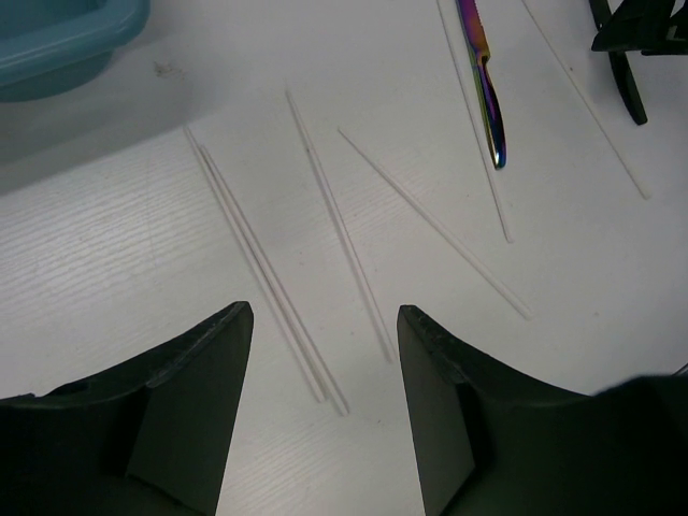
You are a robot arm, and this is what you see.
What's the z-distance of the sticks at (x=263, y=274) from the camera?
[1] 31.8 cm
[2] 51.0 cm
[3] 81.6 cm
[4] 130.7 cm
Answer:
1
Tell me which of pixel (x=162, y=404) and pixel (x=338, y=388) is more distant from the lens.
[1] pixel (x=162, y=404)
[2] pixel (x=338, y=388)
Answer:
2
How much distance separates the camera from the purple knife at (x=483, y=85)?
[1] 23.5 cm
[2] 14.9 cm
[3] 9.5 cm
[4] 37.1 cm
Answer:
4
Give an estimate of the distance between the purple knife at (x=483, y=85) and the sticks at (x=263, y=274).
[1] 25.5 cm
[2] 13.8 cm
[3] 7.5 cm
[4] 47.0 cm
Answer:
1
